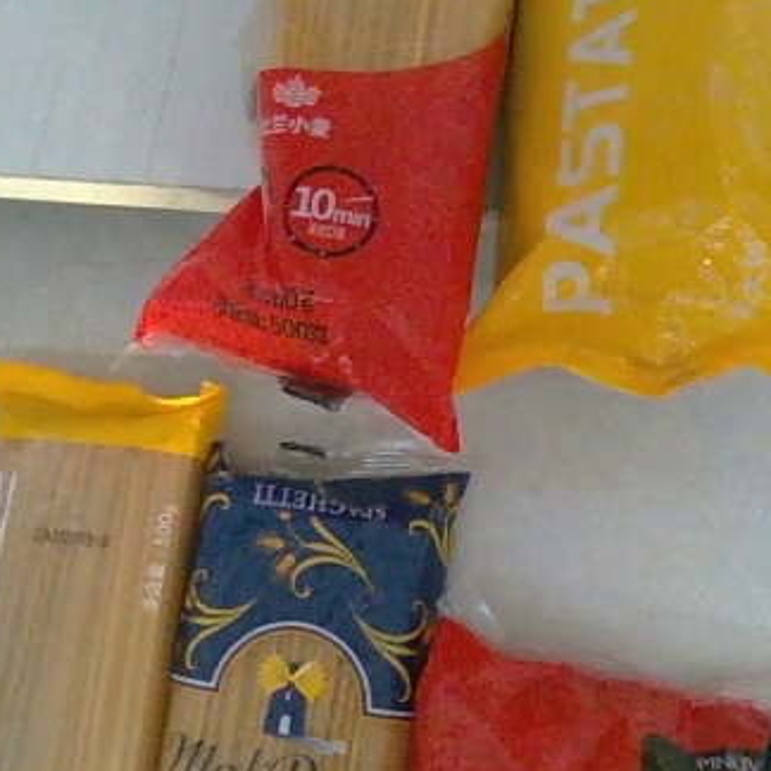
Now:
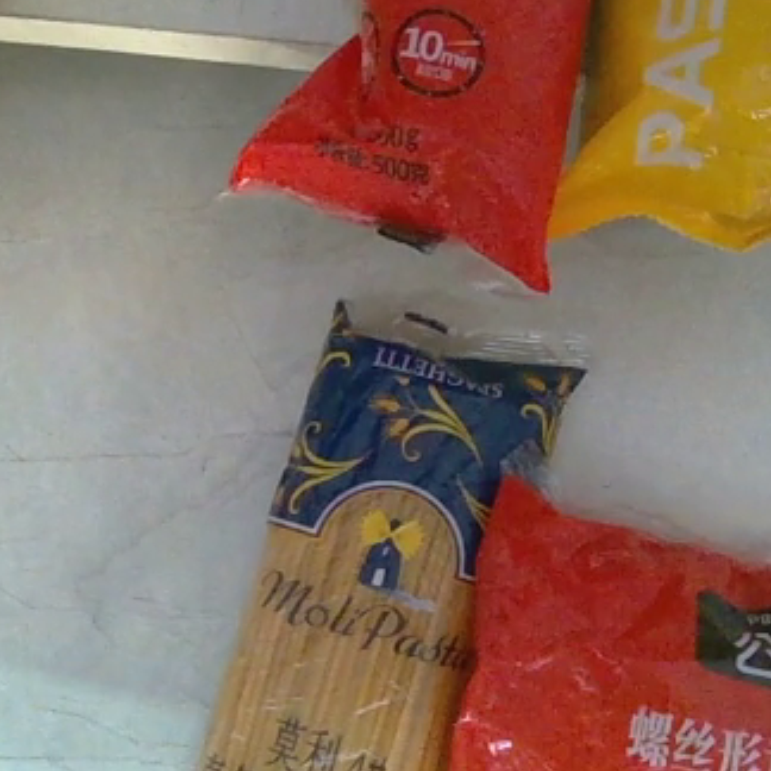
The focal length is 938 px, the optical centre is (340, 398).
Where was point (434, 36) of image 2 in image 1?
[326, 194]
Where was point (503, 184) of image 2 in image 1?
[404, 342]
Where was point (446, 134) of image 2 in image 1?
[342, 294]
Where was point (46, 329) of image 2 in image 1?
out of view
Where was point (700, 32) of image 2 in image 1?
[599, 177]
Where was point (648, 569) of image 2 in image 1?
[591, 712]
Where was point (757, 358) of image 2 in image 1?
[701, 479]
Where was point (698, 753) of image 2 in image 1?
out of view
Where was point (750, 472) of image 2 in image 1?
[702, 600]
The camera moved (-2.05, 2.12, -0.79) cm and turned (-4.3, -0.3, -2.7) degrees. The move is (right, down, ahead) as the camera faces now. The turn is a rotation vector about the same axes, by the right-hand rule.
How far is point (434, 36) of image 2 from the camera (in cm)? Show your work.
In image 1: (326, 194)
Lens distortion: small
Without the rotation = (326, 194) rotated by (4.3, 0.3, 2.7) degrees = (342, 119)
Disparity in x = 342 − 434 = -92 px
Pixels from centre = 342 − 340 = 2 px
Depth = (focal length × move right − pixels from centre × move ahead) ÷ disparity = (938 × (-2.05) − 2 × (-0.79)) ÷ (-92) = (-1922.9 − (-1.58)) ÷ (-92) = -1921.32 ÷ (-92) = 20.9 cm
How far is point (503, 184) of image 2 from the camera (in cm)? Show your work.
In image 1: (404, 342)
Lens distortion: small
Without the rotation = (404, 342) rotated by (4.3, 0.3, 2.7) degrees = (414, 274)
Disparity in y = 274 − 184 = 90 px
Pixels from centre = 274 − 398 = -124 px
Depth = (focal length × move down − pixels from centre × move ahead) ÷ disparity = (938 × 2.12 − (-124) × (-0.79)) ÷ 90 = (1988.56 − 97.96) ÷ 90 = 1890.6 ÷ 90 = 21.0 cm
